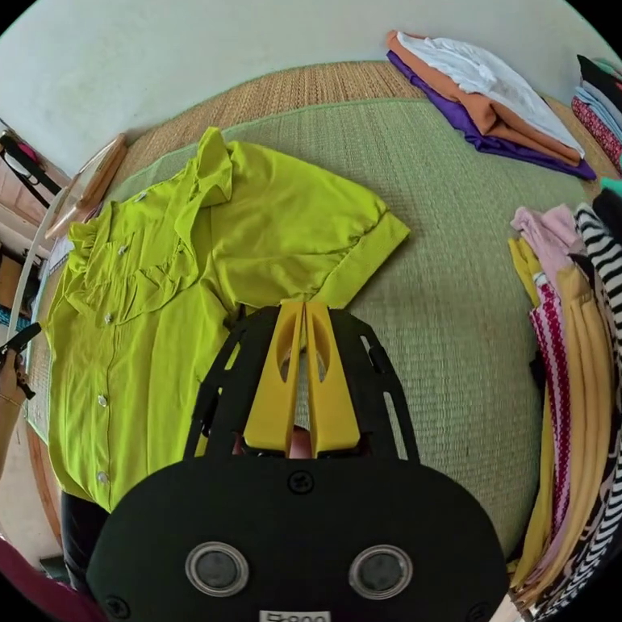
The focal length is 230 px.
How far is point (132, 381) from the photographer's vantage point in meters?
0.28

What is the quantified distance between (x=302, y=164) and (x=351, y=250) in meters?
0.18

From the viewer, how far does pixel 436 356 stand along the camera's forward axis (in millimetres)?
213

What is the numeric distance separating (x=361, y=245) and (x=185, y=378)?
0.28 meters

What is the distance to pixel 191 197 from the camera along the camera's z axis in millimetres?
335

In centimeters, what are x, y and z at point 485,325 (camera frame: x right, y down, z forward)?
(19.3, 1.6, 20.8)

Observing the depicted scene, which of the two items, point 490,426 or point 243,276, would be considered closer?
point 490,426

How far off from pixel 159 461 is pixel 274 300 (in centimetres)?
29.0

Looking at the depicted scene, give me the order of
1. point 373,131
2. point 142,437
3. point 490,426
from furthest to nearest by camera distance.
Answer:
1. point 373,131
2. point 142,437
3. point 490,426

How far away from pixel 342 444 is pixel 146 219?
20.92 inches

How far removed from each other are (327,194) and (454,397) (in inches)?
11.45

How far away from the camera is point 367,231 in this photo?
25.6cm

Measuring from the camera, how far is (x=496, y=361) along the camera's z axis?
19.5cm

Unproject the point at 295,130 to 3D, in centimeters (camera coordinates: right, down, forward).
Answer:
(-2.6, -34.7, 35.4)

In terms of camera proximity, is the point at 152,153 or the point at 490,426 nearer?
the point at 490,426

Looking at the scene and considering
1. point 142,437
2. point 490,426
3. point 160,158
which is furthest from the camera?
point 160,158

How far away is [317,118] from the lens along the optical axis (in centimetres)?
35.4

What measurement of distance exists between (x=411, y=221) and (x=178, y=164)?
51.9cm

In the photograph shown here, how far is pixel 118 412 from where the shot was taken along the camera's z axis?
275 millimetres

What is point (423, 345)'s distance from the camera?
21.9cm

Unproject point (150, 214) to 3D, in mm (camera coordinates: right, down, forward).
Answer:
(-337, -202, 378)

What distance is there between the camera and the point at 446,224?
247mm

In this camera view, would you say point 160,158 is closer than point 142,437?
No
